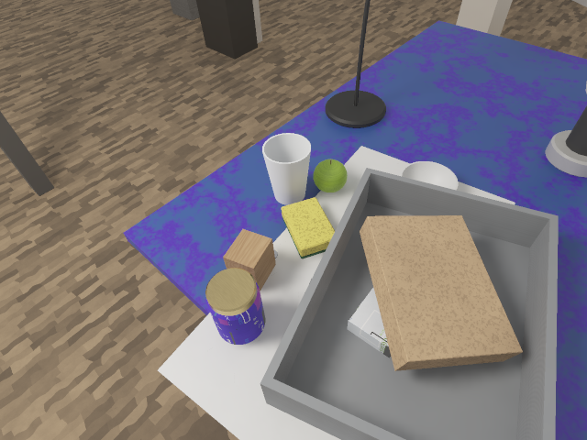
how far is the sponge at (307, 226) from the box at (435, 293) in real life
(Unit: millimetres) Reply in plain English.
The actual distance between the box at (435, 293) and the sponge at (307, 226) is close to 234 mm.

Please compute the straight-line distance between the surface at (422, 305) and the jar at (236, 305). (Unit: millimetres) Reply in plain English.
The distance of the surface at (422, 305) from the jar at (236, 305) is about 237 mm.

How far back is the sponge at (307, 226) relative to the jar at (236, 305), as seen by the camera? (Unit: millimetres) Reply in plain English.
The extra depth of the sponge at (307, 226) over the jar at (236, 305) is 174 mm.

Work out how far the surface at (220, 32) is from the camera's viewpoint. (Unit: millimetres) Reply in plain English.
The camera sees the surface at (220, 32) at a depth of 2363 mm.

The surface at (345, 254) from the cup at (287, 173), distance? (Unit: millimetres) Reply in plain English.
The surface at (345, 254) and the cup at (287, 173) are 167 mm apart.

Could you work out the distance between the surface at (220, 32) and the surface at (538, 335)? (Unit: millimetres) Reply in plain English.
As the crow flies, the surface at (220, 32) to the surface at (538, 335) is 2411 mm.

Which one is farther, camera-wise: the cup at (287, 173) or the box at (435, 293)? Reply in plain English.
Comparing how far the cup at (287, 173) and the box at (435, 293) are from the camera, the farther is the cup.

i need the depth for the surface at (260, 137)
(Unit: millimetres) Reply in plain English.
In this image, the depth of the surface at (260, 137) is roughly 1878 mm.

